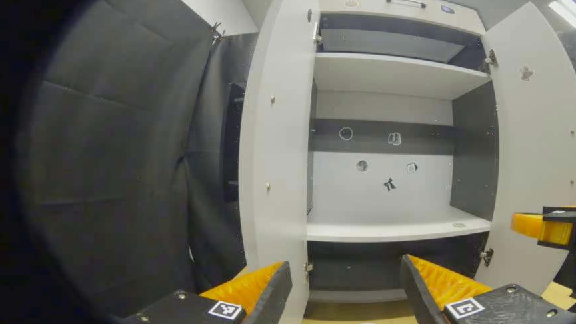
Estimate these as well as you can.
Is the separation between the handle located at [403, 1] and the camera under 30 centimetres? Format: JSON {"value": false}
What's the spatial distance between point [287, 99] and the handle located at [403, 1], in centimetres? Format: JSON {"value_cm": 54.7}
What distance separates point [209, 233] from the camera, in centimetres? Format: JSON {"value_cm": 80.3}
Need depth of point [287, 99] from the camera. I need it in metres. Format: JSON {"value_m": 0.256}
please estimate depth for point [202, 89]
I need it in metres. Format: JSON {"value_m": 0.854}
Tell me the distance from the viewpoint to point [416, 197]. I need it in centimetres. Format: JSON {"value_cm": 58.9}
